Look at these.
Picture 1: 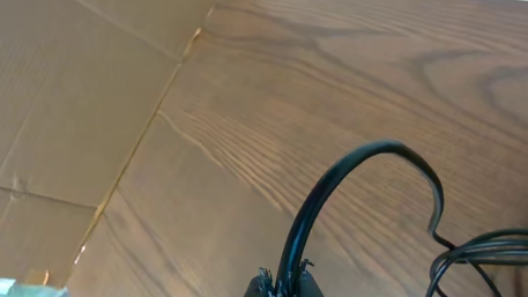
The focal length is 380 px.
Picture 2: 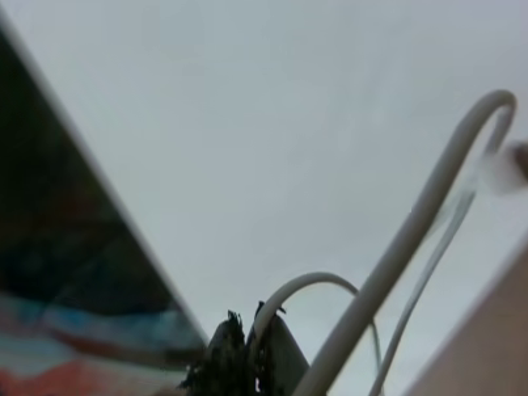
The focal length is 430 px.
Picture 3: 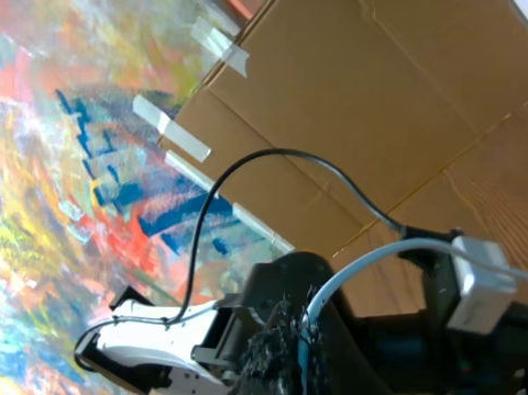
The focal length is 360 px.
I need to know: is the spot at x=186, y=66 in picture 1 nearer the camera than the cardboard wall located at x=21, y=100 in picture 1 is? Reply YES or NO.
NO

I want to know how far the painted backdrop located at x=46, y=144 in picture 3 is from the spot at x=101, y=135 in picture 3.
16.6 cm

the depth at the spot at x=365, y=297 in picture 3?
83.2 cm

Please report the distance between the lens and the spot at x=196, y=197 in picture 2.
37.6 cm

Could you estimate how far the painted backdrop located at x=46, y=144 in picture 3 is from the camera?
101.6 cm

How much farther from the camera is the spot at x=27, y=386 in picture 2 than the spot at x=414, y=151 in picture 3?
27.8 cm

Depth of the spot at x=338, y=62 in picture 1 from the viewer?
55.2 cm

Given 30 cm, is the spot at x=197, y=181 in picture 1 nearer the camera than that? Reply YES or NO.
NO

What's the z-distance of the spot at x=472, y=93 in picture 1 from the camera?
41.2 cm

